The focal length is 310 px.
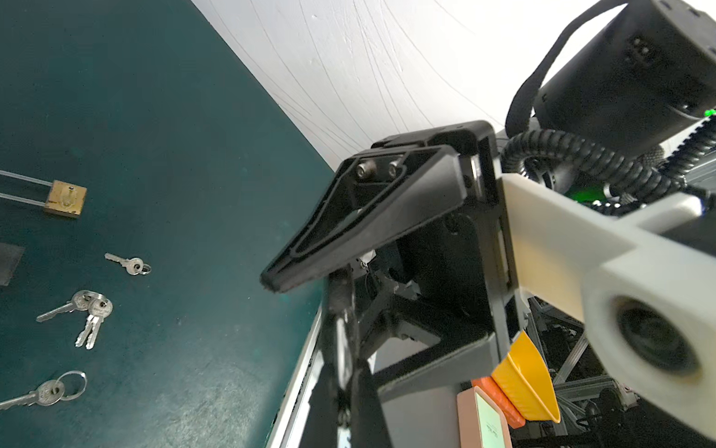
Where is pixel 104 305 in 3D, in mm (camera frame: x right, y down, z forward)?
(-230, 68, 271)

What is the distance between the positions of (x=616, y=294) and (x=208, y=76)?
58.6cm

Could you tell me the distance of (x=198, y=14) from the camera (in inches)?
22.03

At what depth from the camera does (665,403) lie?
0.287ft

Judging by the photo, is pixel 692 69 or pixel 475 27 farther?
pixel 475 27

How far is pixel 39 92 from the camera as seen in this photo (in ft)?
0.977

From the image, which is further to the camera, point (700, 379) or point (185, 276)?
point (185, 276)

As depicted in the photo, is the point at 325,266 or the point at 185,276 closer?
the point at 325,266

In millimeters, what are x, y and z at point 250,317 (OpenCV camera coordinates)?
(-135, 107, 384)

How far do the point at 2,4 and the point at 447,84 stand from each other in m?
0.642

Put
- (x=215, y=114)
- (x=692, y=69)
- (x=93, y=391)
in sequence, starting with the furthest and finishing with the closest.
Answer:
1. (x=215, y=114)
2. (x=93, y=391)
3. (x=692, y=69)

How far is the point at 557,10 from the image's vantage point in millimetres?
517

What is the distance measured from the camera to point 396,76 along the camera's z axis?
2.028 ft

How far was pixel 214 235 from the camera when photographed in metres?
0.389

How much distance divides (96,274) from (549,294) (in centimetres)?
35.2

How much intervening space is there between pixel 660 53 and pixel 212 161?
45.6 centimetres

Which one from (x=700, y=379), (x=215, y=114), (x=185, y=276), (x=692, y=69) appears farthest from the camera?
(x=215, y=114)

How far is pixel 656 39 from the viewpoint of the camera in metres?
0.123

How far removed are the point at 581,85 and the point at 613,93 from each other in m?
0.013

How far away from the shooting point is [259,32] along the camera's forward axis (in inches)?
24.58

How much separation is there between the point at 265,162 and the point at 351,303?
1.535 ft

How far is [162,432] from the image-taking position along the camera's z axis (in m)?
0.272

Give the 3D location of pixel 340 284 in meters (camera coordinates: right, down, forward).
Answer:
(-0.007, 0.020, 0.111)
